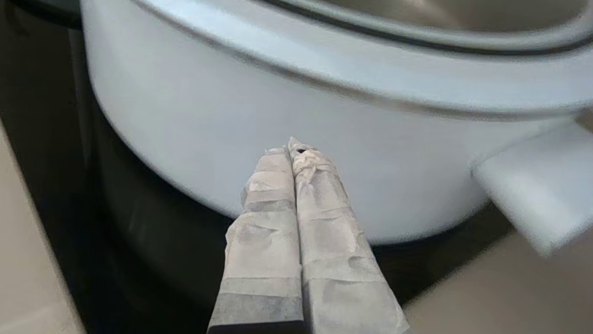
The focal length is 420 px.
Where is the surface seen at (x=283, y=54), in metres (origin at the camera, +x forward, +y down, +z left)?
(0.141, -0.037, 0.005)

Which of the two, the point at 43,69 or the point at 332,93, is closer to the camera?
the point at 332,93

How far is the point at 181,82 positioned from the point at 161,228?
81 mm

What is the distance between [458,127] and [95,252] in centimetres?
17.3

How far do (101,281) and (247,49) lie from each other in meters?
0.128

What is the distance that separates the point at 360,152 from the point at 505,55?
65 millimetres

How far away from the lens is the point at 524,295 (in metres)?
0.251

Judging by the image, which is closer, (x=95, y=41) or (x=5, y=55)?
(x=95, y=41)

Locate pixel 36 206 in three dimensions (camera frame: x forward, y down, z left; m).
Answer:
(0.204, 0.020, 0.134)

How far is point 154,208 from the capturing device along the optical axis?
0.221 meters

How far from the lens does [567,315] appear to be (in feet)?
0.817

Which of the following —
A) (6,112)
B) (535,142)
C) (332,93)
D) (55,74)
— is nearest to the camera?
(332,93)

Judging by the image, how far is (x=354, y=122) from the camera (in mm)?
166

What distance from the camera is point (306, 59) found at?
142mm

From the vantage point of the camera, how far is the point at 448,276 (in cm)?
24.9

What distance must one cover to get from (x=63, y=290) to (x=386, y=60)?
16.9 centimetres

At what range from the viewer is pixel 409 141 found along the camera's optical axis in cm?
17.5

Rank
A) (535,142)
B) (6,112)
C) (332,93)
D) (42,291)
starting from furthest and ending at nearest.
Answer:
1. (6,112)
2. (535,142)
3. (42,291)
4. (332,93)

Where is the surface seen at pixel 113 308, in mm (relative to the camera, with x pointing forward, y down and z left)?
(181, 64, 83)

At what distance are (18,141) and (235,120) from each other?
14.3cm

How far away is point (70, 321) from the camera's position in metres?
0.174

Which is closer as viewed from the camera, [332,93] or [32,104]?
[332,93]

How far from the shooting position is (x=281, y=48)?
0.141 metres
